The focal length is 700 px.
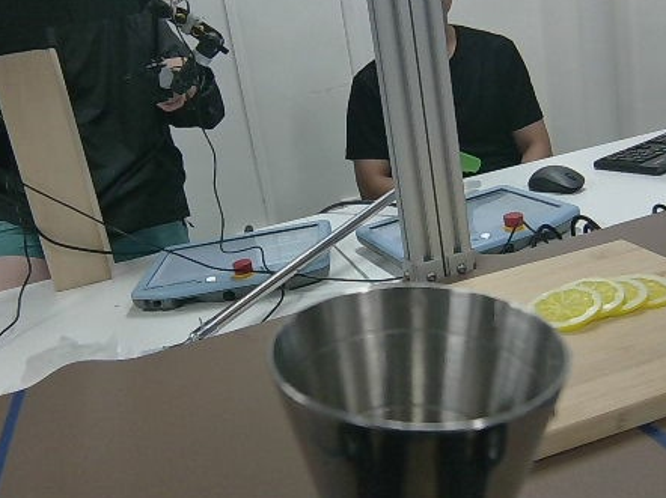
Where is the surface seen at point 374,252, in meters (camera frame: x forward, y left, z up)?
(1.109, -0.066, -0.005)

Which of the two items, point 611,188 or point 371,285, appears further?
point 611,188

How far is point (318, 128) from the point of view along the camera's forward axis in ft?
8.54

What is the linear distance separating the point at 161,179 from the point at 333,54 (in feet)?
3.93

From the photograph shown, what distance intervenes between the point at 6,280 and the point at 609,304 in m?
1.17

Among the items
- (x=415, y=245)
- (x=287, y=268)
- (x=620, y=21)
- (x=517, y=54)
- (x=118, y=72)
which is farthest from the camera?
(x=620, y=21)

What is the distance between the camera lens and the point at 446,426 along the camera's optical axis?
5.46 inches

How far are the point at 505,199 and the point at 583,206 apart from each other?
128mm

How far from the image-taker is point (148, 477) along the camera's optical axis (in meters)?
0.47

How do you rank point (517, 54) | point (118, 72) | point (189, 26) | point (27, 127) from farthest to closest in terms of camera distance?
point (517, 54) > point (118, 72) > point (189, 26) > point (27, 127)

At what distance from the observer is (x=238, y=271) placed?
1016 millimetres

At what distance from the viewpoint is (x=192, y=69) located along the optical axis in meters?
1.24

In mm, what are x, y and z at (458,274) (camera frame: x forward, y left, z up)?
(679, -122, -25)

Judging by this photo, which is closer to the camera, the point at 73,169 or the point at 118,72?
the point at 73,169

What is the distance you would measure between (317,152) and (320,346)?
246.4cm

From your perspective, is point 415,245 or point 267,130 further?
point 267,130

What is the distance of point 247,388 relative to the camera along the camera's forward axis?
559 millimetres

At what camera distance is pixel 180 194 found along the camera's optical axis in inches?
63.43

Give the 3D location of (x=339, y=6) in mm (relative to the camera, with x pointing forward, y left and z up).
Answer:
(2501, -24, 881)

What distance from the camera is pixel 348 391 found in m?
0.19

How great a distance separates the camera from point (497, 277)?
0.63 metres

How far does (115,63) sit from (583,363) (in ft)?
4.19

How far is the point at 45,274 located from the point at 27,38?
48.9 centimetres
